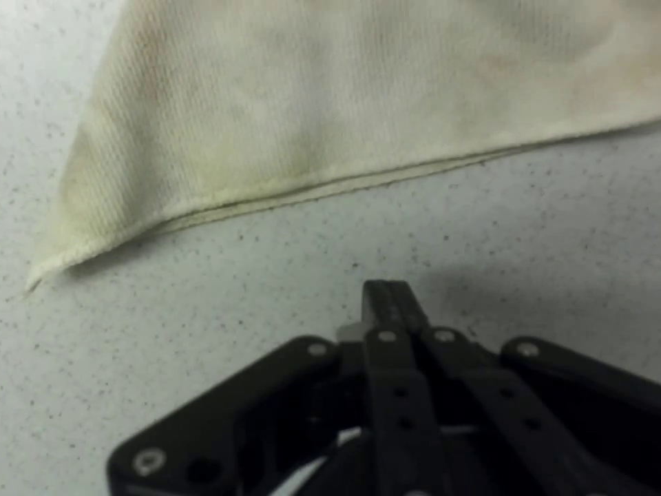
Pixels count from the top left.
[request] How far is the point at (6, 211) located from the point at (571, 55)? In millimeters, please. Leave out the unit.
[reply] 230
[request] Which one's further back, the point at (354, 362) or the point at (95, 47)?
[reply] point at (95, 47)
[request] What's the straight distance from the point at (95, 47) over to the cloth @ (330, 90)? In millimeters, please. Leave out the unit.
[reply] 91
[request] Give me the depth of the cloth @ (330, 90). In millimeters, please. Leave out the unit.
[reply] 188
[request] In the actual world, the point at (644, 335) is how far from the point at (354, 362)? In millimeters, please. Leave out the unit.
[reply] 167
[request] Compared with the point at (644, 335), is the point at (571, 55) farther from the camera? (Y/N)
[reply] N.
